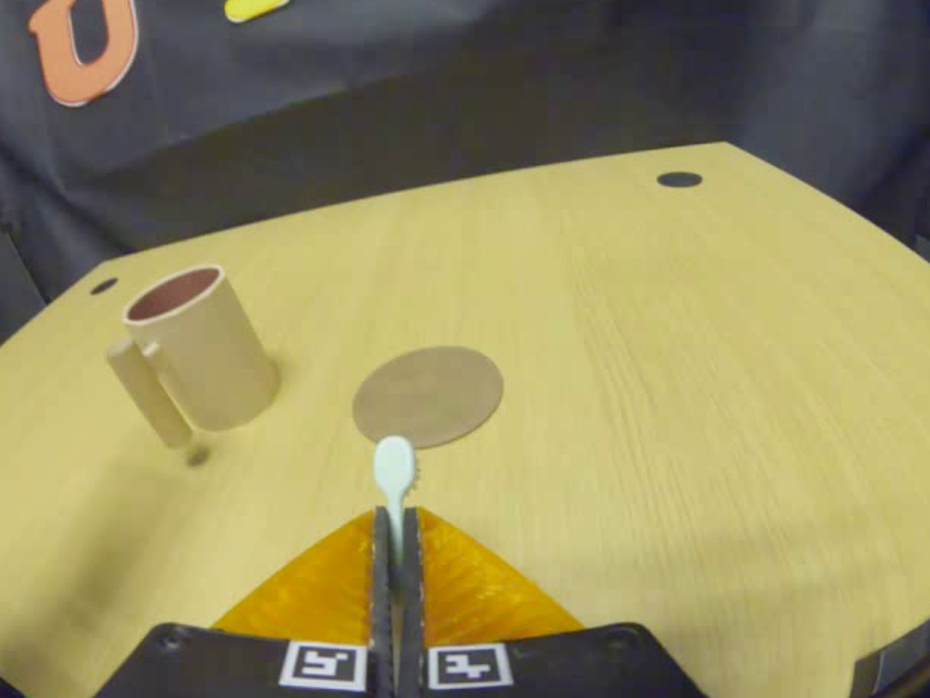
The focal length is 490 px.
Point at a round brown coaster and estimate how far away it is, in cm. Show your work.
Position in the image: (425, 395)
Edge pixels: (356, 421), (501, 373)
Apparent size = √((501 - 356)² + (421 - 373)²) = 153 px
Physical size ≈ 9.2 cm
Depth = focal length × physical size / apparent size = 490 × 9.2 / 153 = 29.5 cm
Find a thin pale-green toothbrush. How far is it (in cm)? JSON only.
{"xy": [393, 475], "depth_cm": 14.1}
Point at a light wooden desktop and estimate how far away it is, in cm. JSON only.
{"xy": [722, 375], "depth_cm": 22.8}
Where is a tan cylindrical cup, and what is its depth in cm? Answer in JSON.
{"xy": [199, 343], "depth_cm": 25.9}
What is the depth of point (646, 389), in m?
0.240
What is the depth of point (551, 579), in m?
0.159
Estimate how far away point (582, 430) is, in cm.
22.9
